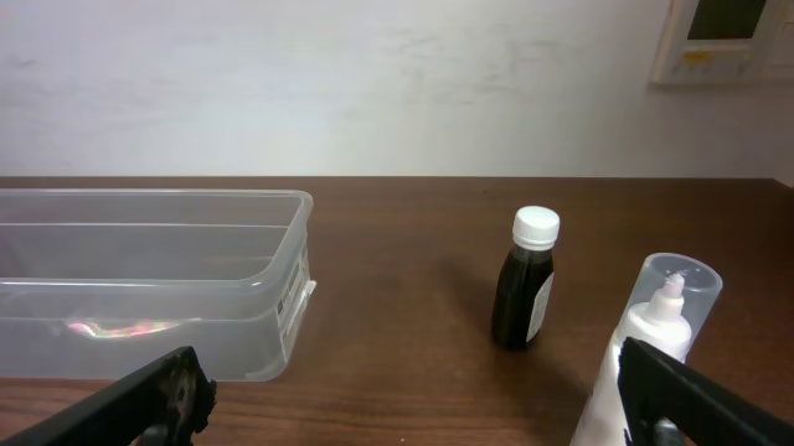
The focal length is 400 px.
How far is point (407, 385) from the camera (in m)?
0.293
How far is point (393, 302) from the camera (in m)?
0.372
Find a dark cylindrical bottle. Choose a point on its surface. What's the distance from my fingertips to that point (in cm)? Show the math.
Where the fingertips would meet: at (392, 369), depth ≈ 9.5 cm
Dark cylindrical bottle: at (527, 268), depth ≈ 28.6 cm
Ahead = object depth - fingertip depth = 28.6 - 9.5 = 19.1 cm
Right of the fingertips ≈ 9.6 cm
Down from the fingertips ≈ -0.2 cm
Straight-line distance = √(ahead² + right² + down²) = √(19.1² + 9.6² + (-0.2)²) = 21.4 cm
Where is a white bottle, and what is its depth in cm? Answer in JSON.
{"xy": [654, 323], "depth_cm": 17.3}
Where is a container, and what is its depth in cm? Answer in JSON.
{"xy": [155, 270], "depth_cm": 39.1}
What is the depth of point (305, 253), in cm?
34.9
